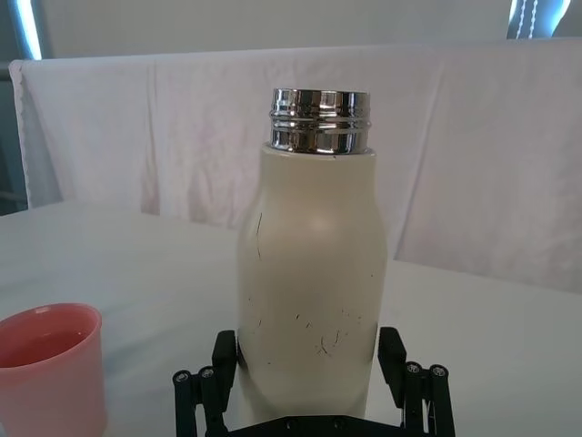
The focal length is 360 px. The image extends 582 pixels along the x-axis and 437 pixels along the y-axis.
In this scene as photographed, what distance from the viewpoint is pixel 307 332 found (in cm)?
14.0

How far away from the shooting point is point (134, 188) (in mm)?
811

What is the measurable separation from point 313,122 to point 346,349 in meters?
0.090

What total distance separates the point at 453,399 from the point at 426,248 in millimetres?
311

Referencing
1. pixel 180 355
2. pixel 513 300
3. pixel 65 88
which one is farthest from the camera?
pixel 65 88

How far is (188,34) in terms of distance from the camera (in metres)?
0.944

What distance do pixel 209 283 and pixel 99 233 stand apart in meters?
0.298

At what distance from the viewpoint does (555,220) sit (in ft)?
1.594

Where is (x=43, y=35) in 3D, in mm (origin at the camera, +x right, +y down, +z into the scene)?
(-796, -600, 1127)

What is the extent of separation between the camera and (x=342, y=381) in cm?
14.9

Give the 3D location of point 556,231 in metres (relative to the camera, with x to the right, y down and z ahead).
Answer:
(0.361, 0.010, 0.489)

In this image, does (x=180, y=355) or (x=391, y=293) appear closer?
(x=180, y=355)

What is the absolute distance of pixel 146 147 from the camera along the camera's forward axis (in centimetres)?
76.1

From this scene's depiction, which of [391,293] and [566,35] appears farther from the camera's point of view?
[566,35]

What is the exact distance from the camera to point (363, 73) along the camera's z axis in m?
0.537

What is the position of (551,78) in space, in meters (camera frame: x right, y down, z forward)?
(0.324, -0.183, 0.447)

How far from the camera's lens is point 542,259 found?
1.655 feet

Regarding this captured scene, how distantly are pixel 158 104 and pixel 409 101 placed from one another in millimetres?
487

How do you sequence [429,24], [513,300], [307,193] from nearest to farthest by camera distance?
1. [307,193]
2. [513,300]
3. [429,24]

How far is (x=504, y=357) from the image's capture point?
331 mm

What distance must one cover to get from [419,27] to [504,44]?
0.980ft

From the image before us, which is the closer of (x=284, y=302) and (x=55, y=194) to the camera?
(x=284, y=302)

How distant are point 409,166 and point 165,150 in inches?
19.21
